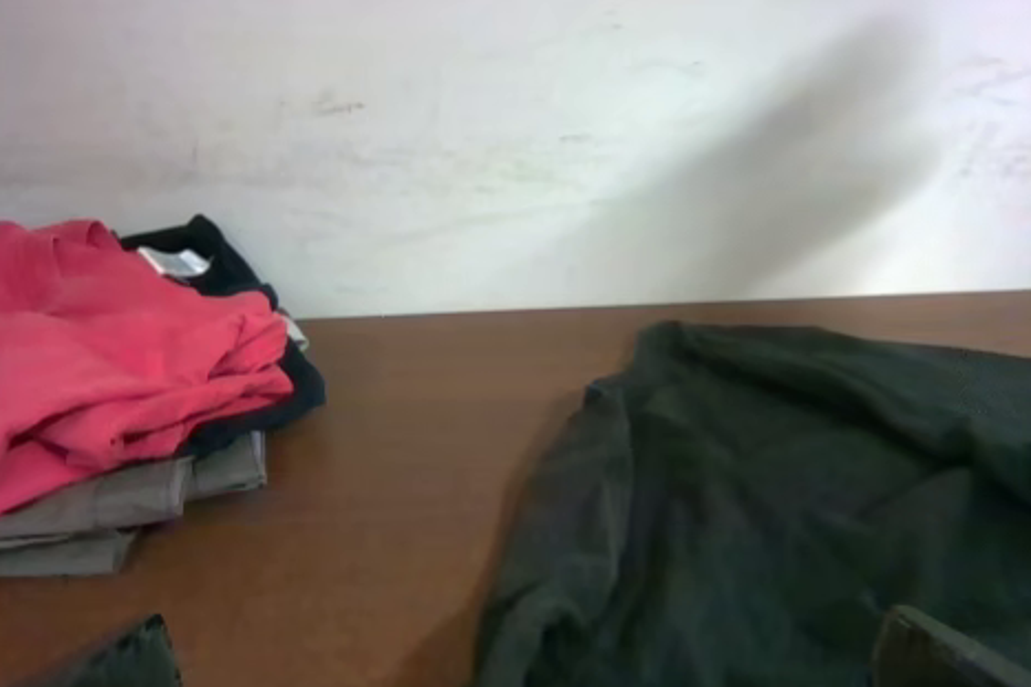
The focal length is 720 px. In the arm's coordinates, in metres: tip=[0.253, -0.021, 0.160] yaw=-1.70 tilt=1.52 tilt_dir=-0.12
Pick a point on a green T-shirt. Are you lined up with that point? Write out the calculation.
Green T-shirt: at (859, 504)
Spot straight below the gripper: below the picture
Error right in the picture ≈ 0.188 m
Error up in the picture ≈ 0.255 m
Picture right, in the arm's axes = (cos(yaw), sin(yaw)) = (cos(-1.70), sin(-1.70)) = (-0.129, -0.992)
Picture up, in the arm's axes = (-sin(yaw), cos(yaw)) = (0.992, -0.129)
Move = error right × picture right + error up × picture up = 0.188 × (-0.129, -0.992) + 0.255 × (0.992, -0.129) = (0.229, -0.219) m
New position = tip + move = (0.253, -0.021) + (0.229, -0.219) = (0.482, -0.240) m
Length of the move = √(0.229² + (-0.219)²) = 0.317 m
Lined up (within 0.02 m)? 0.317 ≥ 0.02, so no
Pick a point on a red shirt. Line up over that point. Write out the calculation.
Red shirt: at (20, 374)
Spot straight below the gripper: below the picture
Error right in the picture ≈ -0.245 m
Error up in the picture ≈ 0.235 m
Picture right, in the arm's axes = (cos(yaw), sin(yaw)) = (cos(-1.70), sin(-1.70)) = (-0.129, -0.992)
Picture up, in the arm's axes = (-sin(yaw), cos(yaw)) = (0.992, -0.129)
Move = error right × picture right + error up × picture up = -0.245 × (-0.129, -0.992) + 0.235 × (0.992, -0.129) = (0.265, 0.213) m
New position = tip + move = (0.253, -0.021) + (0.265, 0.213) = (0.518, 0.192) m
Length of the move = √(0.265² + 0.213²) = 0.340 m
Lined up before the move (within 0.02 m)? 0.340 ≥ 0.02, so no
